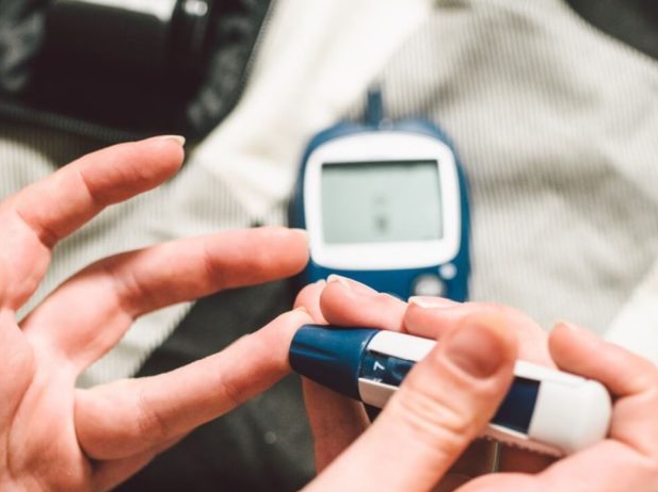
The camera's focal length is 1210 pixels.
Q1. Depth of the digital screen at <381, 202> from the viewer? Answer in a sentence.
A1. The distance between the lens and the digital screen at <381, 202> is 44.5 cm.

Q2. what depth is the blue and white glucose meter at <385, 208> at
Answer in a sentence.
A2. Along the camera's viewing axis, the blue and white glucose meter at <385, 208> is 44.5 cm out.

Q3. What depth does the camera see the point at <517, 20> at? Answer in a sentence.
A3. From where the picture was taken, the point at <517, 20> is about 44.6 cm away.

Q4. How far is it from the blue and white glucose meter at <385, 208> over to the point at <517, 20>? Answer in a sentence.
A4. The distance separating the blue and white glucose meter at <385, 208> and the point at <517, 20> is roughly 8.5 cm.

